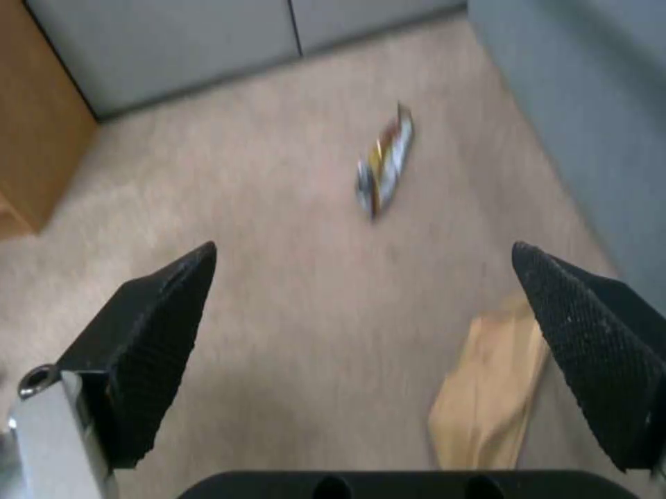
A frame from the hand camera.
the spot at (189, 448) observed depth:
38.8 cm.
point-to-point distance the floor at (291, 291)–the spot at (345, 336):
9.9 cm.
camera-to-brown paper scrap at (489, 388) distance:
34.7 cm.
the spot at (508, 208) or the spot at (597, 91) in front:
The spot at (597, 91).
